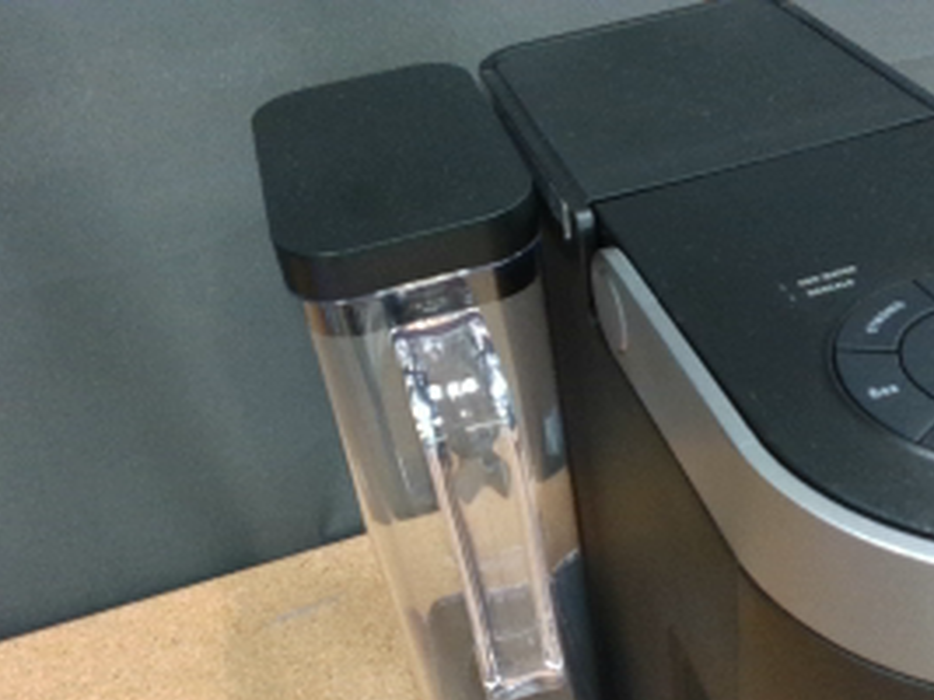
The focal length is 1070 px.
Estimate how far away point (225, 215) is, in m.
0.530
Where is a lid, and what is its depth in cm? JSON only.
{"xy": [397, 183], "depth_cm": 31.8}
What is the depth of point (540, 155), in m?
0.323
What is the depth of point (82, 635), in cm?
60.4
